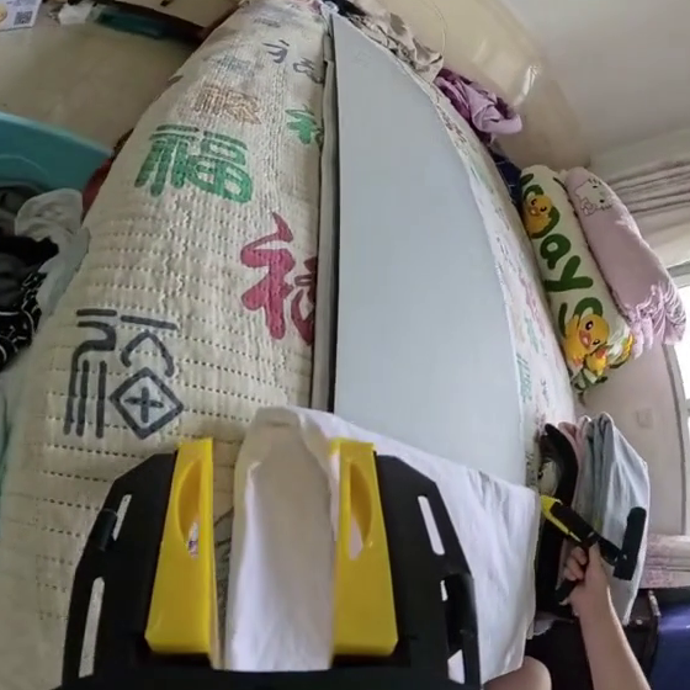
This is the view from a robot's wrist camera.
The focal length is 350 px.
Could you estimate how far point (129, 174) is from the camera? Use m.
0.274
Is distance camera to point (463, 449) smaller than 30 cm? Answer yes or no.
No.
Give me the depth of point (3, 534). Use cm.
12.2
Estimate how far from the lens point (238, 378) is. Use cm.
24.2
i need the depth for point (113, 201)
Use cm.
25.6
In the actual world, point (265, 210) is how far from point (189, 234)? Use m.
0.099
